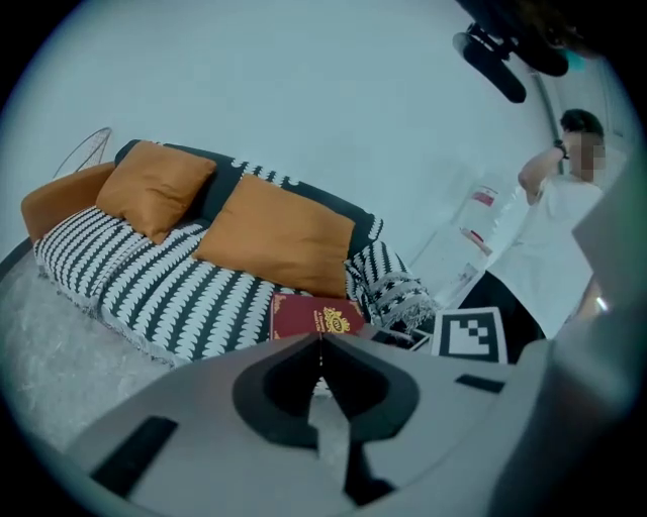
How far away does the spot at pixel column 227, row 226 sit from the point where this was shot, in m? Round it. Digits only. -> 0.41
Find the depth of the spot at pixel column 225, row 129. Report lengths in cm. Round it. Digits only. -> 47
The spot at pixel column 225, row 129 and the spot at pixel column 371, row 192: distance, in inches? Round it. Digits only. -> 29
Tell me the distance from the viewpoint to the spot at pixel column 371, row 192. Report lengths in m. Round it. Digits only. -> 0.69
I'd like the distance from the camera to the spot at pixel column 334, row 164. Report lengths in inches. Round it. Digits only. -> 24
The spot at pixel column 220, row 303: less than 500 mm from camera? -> Yes
